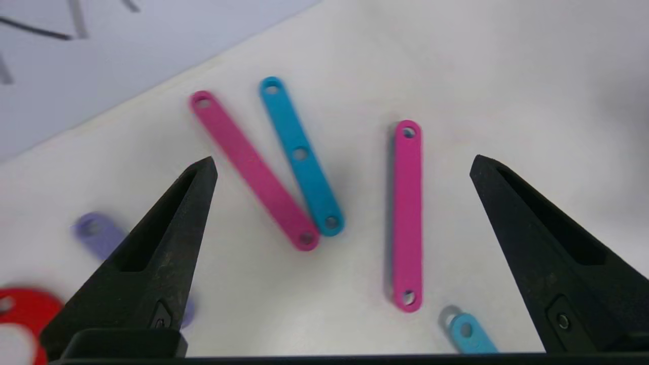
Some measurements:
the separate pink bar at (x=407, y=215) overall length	13.3 cm
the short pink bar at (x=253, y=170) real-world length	13.1 cm
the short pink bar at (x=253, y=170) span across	1.8 cm
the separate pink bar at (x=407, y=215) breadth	2.1 cm
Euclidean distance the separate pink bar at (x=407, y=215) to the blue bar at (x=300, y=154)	8.5 cm
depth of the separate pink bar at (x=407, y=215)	22.3 cm
